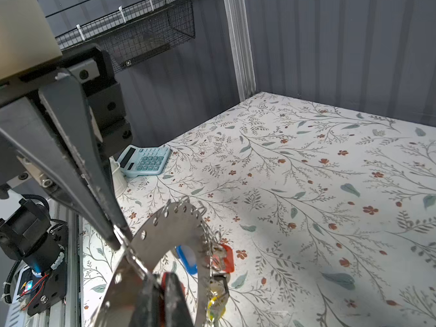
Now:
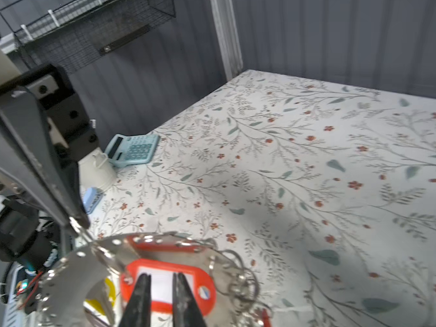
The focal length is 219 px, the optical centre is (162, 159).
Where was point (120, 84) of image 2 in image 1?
[136, 97]
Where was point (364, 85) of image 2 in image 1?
[379, 113]
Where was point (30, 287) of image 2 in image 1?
[35, 288]
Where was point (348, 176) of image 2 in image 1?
[363, 201]
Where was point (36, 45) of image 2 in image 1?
hidden
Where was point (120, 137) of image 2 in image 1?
[132, 148]
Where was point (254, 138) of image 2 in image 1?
[266, 158]
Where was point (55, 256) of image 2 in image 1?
[61, 260]
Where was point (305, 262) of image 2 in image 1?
[319, 285]
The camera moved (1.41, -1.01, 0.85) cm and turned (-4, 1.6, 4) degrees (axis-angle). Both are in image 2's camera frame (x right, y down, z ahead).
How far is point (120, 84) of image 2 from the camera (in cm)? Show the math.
In image 1: (136, 97)
Lens distortion: small
Without the rotation = (136, 97) rotated by (4, -1.6, -4) degrees = (124, 82)
Parallax in x = 124 - 120 = 4 px, too small to triangulate
Estimated depth ≈ 69.8 cm
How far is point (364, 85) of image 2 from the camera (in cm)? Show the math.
In image 1: (379, 113)
Lens distortion: small
Without the rotation = (379, 113) rotated by (4, -1.6, -4) degrees = (367, 83)
Parallax in x = 367 - 364 = 3 px, too small to triangulate
Estimated depth ≈ 49.7 cm
